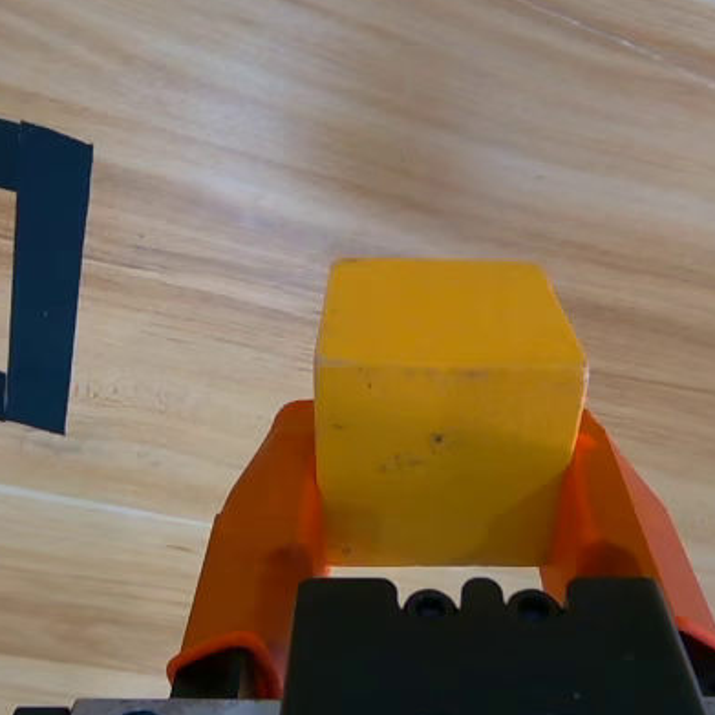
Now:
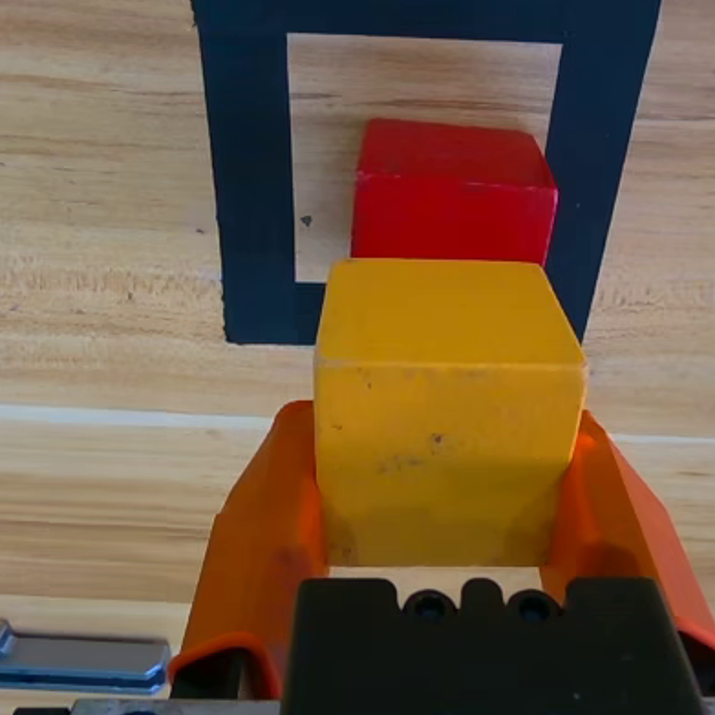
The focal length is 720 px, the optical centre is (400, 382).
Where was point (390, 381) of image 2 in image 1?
moved
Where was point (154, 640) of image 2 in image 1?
out of view
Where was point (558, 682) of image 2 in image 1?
on the gripper
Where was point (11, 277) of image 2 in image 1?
out of view
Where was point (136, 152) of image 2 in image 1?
out of view
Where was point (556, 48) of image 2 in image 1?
[12, 194]
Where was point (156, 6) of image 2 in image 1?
out of view
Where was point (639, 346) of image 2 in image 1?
[114, 434]
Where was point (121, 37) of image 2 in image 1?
out of view
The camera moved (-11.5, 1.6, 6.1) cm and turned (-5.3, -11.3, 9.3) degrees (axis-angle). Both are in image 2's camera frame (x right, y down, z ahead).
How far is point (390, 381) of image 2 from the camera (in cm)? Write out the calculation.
Match in image 1: it moved, so can't triangulate
Depth by eye: about 10.7 cm
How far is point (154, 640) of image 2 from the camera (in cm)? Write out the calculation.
Match in image 1: out of view, so can't triangulate
Depth by eye: about 28.6 cm
